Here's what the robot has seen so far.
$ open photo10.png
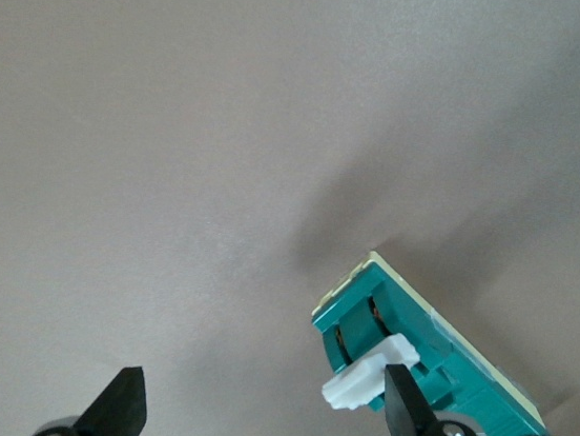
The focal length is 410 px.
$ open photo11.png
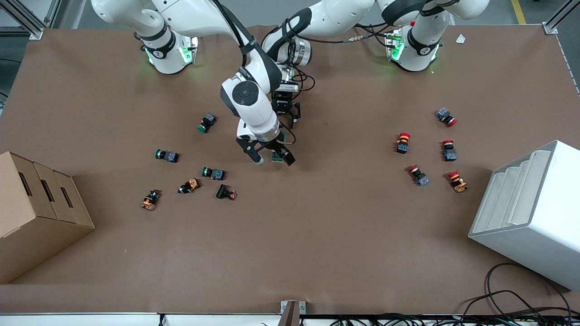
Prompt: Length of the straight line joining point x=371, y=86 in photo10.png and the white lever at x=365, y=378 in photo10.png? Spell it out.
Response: thirteen centimetres

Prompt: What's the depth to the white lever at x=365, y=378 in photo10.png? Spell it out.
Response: seventeen centimetres

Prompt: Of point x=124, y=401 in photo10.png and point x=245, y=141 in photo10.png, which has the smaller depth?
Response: point x=124, y=401 in photo10.png

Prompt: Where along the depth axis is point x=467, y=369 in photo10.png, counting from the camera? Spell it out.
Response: eighteen centimetres

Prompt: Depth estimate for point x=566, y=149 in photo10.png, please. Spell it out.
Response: eighteen centimetres

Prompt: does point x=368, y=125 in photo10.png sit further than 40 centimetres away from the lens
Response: no

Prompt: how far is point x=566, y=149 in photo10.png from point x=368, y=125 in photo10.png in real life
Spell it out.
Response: nine centimetres

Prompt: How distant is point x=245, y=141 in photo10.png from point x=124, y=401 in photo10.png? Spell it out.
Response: thirteen centimetres

